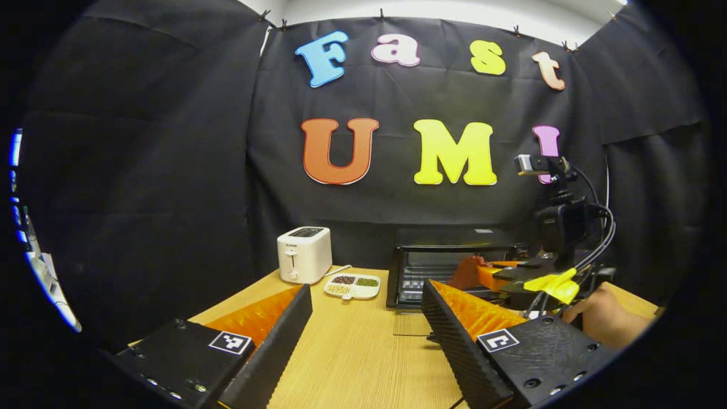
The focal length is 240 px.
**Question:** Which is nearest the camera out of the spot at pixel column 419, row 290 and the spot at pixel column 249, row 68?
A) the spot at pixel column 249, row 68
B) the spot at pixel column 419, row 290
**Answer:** B

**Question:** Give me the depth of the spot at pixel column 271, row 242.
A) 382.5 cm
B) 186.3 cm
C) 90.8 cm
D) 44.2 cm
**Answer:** C

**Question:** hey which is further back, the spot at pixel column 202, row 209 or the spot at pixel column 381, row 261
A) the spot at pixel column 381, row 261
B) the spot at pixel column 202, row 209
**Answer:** A

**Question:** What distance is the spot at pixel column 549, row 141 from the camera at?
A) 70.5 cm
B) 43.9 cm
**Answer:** A

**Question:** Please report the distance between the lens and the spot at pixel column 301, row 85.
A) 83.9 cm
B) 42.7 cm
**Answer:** A

